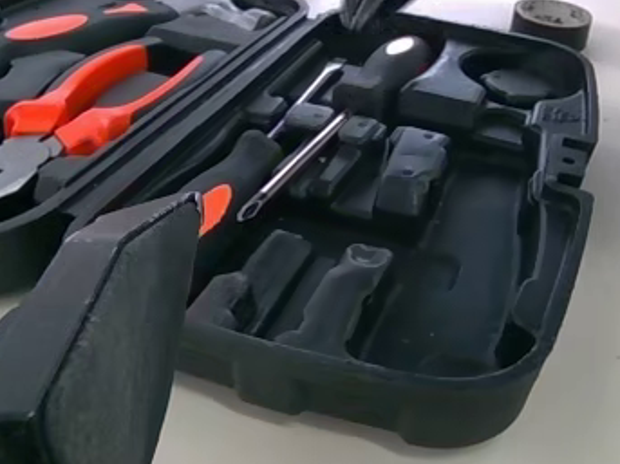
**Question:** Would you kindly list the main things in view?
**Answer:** Tool case, pliers, screwdrivers, roll of tape, gripper finger

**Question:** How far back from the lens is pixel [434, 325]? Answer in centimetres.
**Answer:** 20.7cm.

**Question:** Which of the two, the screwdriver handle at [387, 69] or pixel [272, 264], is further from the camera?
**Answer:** The screwdriver handle at [387, 69].

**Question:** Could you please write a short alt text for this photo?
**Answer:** An open black tool case holding pliers and screwdrivers lies on a pale surface.

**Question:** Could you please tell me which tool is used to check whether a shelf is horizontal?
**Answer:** A spirit level

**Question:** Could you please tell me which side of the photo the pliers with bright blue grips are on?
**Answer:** The left, but their grips are orange-red, not blue.

